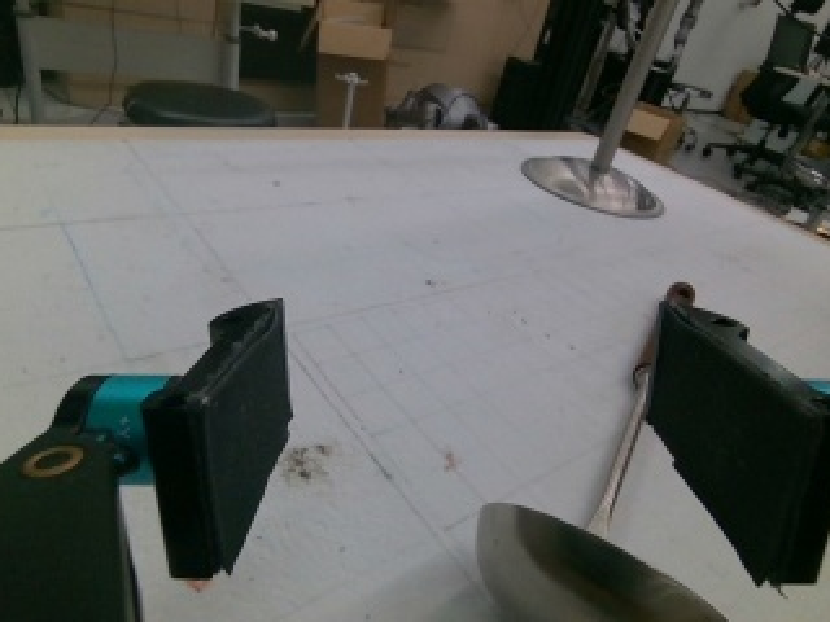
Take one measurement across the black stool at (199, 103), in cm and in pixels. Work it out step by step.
Real size ≈ 30.4 cm
Opposite edges: (123, 103), (265, 103)
Size in the image = 265 − 123 = 142 px
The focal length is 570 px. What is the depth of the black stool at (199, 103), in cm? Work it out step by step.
Depth = focal length × real size ÷ size in the image = 570 × 30.4 ÷ 142 = 122.0 cm
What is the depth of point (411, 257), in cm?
35.7
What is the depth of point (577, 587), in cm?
12.3
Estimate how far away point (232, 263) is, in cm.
30.9
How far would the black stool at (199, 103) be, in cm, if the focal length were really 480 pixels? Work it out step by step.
Depth = focal length × real size ÷ size in the image = 480 × 30.4 ÷ 142 = 102.8 cm
